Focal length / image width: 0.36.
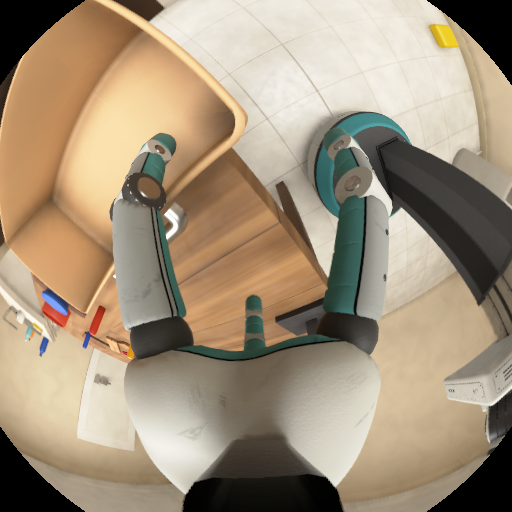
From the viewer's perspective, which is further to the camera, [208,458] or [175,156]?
[175,156]

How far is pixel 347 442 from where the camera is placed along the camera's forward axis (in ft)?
0.066

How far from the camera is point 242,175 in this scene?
16.7 cm

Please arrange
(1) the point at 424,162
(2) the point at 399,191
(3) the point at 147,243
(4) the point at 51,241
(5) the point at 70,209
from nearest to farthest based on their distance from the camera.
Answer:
(3) the point at 147,243 < (4) the point at 51,241 < (5) the point at 70,209 < (1) the point at 424,162 < (2) the point at 399,191

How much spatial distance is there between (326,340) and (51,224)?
29.2 centimetres

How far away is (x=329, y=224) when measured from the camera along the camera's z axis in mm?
1159

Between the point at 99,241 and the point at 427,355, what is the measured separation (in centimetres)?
313.4

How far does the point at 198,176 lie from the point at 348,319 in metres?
0.173

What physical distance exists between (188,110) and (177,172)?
0.185ft

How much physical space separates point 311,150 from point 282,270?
0.753 metres

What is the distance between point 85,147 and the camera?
0.349ft

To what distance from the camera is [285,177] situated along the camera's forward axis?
0.941 meters

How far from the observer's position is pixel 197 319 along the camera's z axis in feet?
1.174

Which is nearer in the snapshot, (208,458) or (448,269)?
(208,458)

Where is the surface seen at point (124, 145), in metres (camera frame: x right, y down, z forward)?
(-0.120, -0.100, 0.117)

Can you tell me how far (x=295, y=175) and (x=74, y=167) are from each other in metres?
0.978

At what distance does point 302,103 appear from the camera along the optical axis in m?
0.658

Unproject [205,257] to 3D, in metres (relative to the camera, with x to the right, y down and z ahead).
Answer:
(-0.066, 0.002, 0.238)

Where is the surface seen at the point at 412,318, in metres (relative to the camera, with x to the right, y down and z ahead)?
(2.287, 0.914, 1.917)

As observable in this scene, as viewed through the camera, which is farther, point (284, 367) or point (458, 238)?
point (458, 238)

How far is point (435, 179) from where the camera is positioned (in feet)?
1.074

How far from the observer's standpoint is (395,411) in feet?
4.225

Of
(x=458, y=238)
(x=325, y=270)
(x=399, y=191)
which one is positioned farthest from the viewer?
(x=325, y=270)
